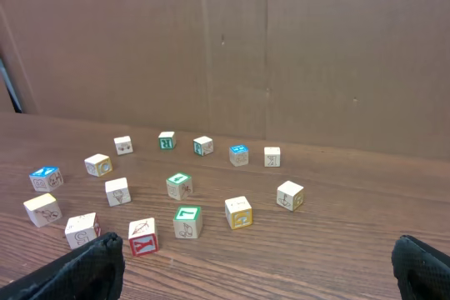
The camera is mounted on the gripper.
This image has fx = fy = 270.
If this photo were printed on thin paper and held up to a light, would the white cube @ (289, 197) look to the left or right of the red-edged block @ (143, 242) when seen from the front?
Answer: Right
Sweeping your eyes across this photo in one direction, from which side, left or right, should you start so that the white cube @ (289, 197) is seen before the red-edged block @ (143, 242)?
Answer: Right
